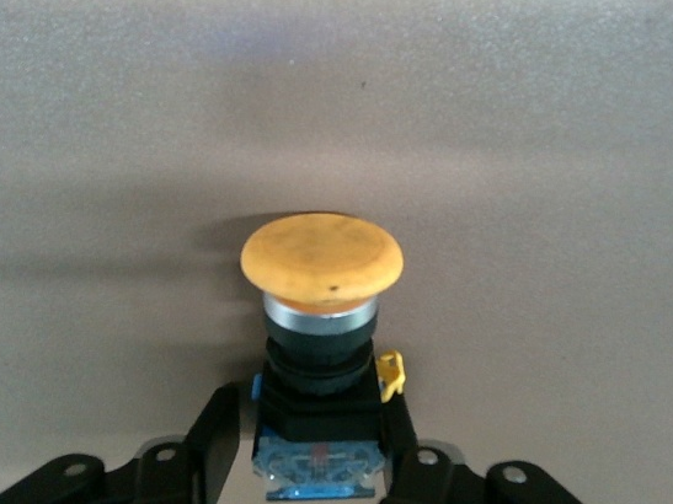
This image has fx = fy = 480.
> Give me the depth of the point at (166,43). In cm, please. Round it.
11 cm
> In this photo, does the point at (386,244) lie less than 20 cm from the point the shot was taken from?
yes
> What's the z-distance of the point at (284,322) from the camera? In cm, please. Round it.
11 cm
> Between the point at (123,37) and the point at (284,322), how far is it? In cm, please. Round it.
8 cm
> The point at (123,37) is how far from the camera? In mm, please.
109 mm
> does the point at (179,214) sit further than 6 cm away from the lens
yes
